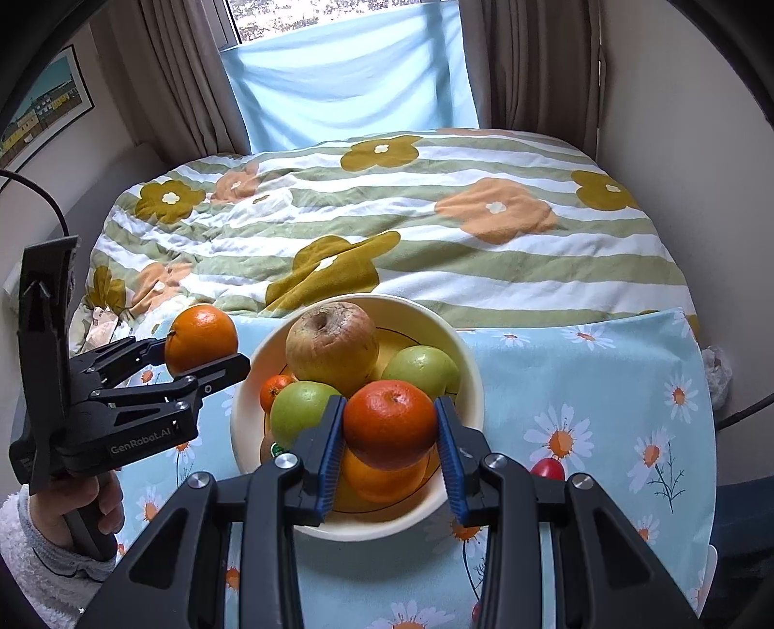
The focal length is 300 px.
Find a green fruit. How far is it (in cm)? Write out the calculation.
Location: (425, 367)
Edges: (393, 357), (458, 383)
Size in pixels = sqrt((458 - 393)^2 + (383 - 357)^2) = 70 px
True size ≈ 4.8 cm
Distance = focal length * true size / size in pixels = 300 * 4.8 / 70 = 20.6 cm
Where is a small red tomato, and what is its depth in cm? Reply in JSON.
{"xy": [549, 468], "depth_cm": 16.8}
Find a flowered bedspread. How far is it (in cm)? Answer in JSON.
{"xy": [487, 228], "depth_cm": 57.9}
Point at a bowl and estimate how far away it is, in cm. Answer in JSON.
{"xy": [404, 324], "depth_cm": 25.8}
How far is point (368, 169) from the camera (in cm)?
80.8
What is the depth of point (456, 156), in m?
0.777
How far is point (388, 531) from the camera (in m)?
0.155
